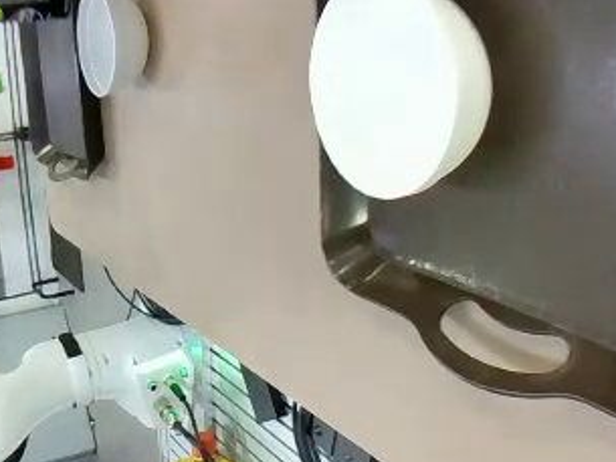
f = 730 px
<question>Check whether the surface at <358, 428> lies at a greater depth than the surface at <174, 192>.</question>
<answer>no</answer>
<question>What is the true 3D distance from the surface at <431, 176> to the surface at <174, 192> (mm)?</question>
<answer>429 mm</answer>
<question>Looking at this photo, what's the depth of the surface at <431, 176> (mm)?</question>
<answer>337 mm</answer>
